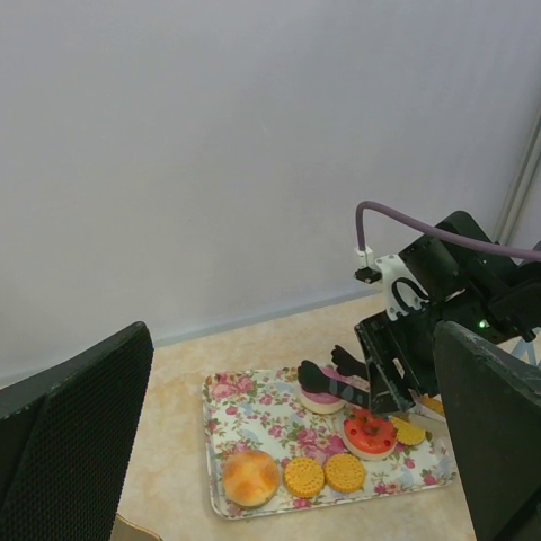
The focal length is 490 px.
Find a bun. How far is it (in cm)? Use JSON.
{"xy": [253, 476], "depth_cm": 53.4}
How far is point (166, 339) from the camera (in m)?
0.77
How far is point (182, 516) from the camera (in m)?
0.53
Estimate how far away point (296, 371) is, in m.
0.71
